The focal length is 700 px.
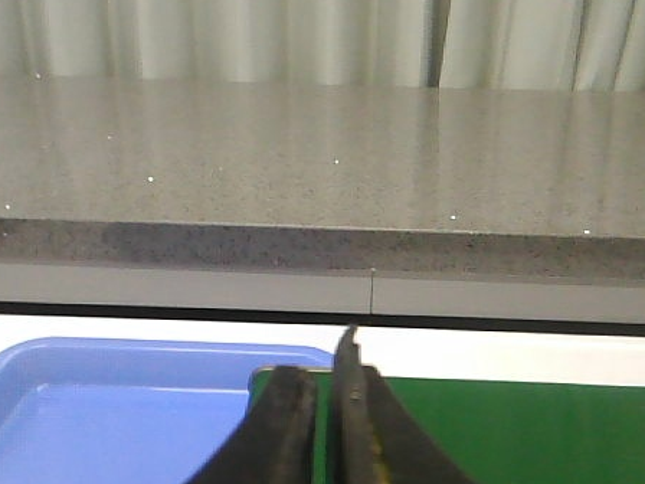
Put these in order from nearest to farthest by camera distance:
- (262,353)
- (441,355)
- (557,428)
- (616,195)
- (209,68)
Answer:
(557,428)
(262,353)
(441,355)
(616,195)
(209,68)

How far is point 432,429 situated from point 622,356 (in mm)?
277

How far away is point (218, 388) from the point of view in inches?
21.04

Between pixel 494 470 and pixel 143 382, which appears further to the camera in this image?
pixel 143 382

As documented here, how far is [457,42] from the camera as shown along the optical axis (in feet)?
3.754

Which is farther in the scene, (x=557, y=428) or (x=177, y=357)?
(x=177, y=357)

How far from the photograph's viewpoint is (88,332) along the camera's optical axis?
0.619 meters

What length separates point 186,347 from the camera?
0.537 m

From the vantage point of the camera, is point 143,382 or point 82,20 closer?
point 143,382

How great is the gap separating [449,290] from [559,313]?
98mm

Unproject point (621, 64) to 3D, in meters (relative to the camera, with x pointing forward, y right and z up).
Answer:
(1.142, 0.480, 0.286)

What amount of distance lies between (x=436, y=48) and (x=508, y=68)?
122mm

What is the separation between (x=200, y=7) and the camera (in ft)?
3.820

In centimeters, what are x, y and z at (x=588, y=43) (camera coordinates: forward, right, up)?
(113.3, 42.4, 31.6)

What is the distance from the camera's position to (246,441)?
0.285 feet

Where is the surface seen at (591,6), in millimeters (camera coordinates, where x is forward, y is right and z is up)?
(1114, 421, 369)

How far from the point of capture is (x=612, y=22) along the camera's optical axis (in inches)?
43.55

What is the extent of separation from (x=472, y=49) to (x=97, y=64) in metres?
0.624

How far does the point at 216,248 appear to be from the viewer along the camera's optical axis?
616 mm

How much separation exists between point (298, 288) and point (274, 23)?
0.665m

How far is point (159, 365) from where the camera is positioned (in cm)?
53.5

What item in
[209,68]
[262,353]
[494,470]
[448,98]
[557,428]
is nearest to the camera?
[494,470]

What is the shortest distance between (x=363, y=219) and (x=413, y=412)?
0.247 m
